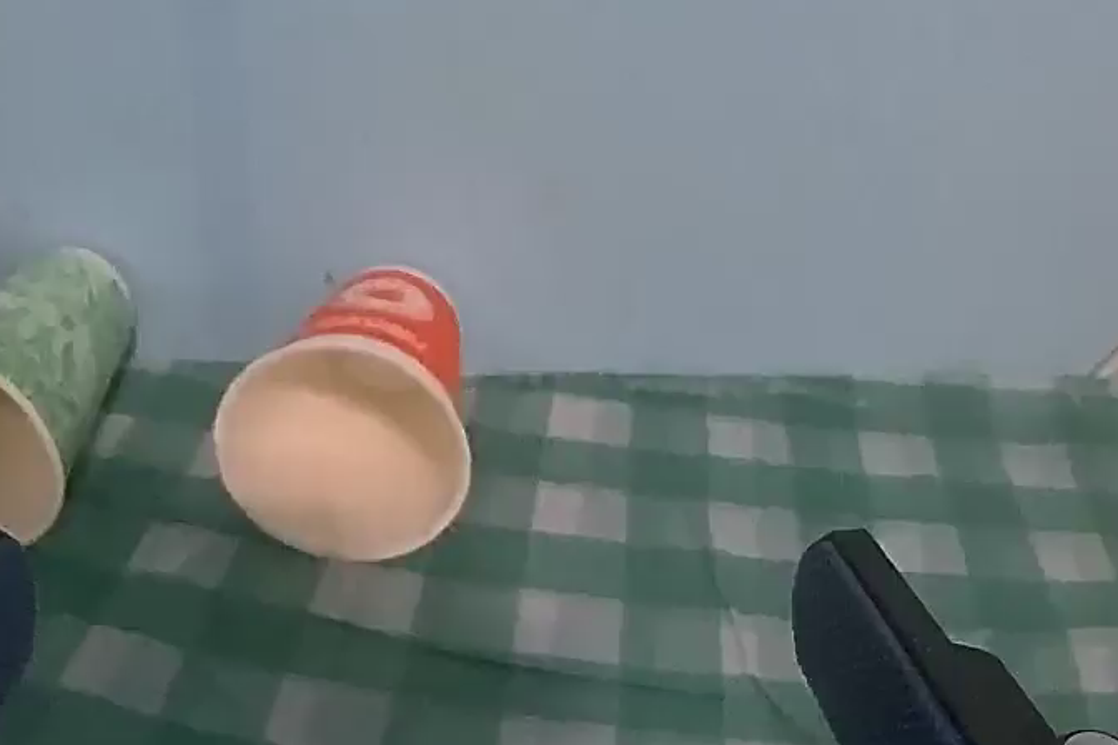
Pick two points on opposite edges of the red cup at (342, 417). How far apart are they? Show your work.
Physical size ~ 8.6 cm
Edge pixels: (213, 429), (462, 407)
Size in the image = sqrt((462 - 213)**2 + (429 - 407)**2) = 250 px
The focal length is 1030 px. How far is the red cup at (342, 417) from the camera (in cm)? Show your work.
Distance = focal length * physical size / size in the image = 1030 * 8.6 / 250 = 35.4 cm
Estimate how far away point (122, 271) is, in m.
0.45
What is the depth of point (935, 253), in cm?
40.8
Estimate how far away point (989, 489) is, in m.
0.38
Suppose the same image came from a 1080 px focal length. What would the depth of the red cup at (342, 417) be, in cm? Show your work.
Distance = focal length * physical size / size in the image = 1080 * 8.6 / 250 = 37.2 cm
